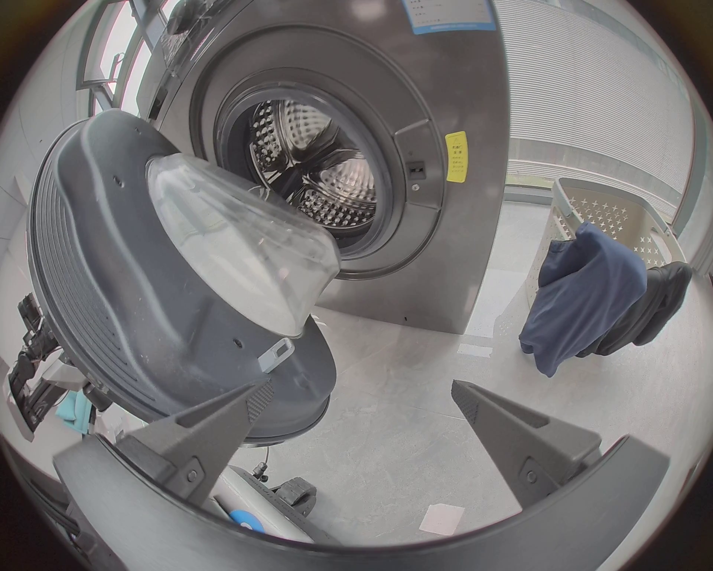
### is the camera less than 1 m away from the grey marbled floor seen at [417, 417]
yes

### In this image, which is closer: point [459, 306] or point [329, 175]?
Point [459, 306] is closer to the camera.

### What's the 3D distance the grey marbled floor seen at [417, 417] to point [459, 306] in meters?
Approximately 0.299 m.

### Tell me how far into the scene point [326, 190] sits, measured from the camera. (in meters)
About 0.594 m.

### As seen in the photo, which lies farther from the camera: point [396, 428] or point [337, 405]?
Looks like point [337, 405].

### Tell me the distance from the viewpoint to point [409, 449]. (in meters)
It's 0.379 m away.

### Depth estimate for point [418, 318], please. (in meters)
I'd say 0.494 m.

